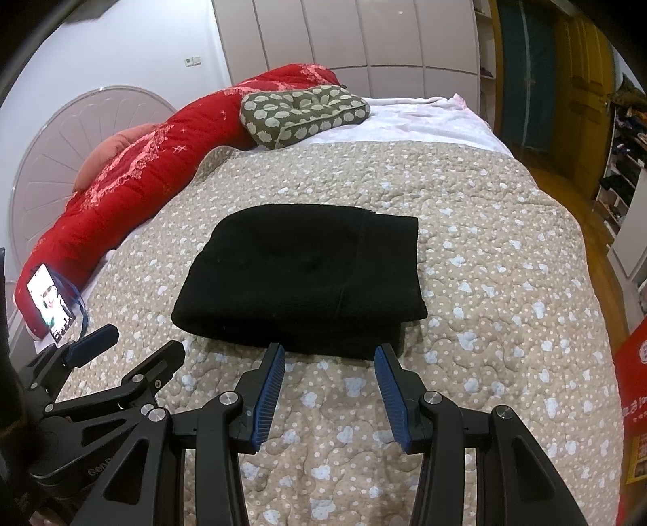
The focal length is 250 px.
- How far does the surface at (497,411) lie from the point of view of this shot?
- 6.3 cm.
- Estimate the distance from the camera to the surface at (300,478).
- 14.1 cm.
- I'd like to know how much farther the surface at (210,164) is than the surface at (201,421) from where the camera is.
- 51.2 cm.
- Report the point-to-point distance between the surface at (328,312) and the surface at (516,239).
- 26.7 cm.
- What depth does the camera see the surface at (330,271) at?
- 20.1 cm.
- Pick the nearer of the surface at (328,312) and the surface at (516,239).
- The surface at (328,312).
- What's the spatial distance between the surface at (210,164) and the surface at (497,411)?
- 73.2 cm.
